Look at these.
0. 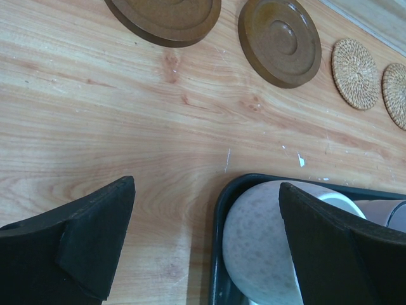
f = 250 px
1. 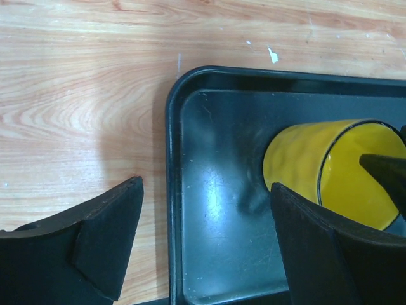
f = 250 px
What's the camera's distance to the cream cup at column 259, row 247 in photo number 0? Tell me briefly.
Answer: Roughly 15.3 cm.
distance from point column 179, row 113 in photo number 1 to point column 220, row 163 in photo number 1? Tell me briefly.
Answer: Around 6.0 cm.
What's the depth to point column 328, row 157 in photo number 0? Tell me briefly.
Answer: Close to 28.9 cm.
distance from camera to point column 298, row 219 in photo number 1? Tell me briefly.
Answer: Roughly 10.1 cm.
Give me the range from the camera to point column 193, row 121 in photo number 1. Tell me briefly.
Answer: 22.1 cm or so.
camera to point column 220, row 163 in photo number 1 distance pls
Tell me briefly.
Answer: 23.3 cm.
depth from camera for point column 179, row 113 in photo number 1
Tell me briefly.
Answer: About 21.4 cm from the camera.
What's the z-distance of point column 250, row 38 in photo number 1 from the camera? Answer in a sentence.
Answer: The camera is 22.9 cm from point column 250, row 38 in photo number 1.
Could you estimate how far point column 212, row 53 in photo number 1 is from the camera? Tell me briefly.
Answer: Estimated at 22.0 cm.
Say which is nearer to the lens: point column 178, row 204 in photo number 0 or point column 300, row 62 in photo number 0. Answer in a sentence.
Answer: I'd say point column 178, row 204 in photo number 0.
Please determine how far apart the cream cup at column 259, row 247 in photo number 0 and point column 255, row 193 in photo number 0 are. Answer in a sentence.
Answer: I get 4.1 cm.
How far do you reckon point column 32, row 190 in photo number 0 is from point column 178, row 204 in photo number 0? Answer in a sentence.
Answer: I'd say 10.1 cm.
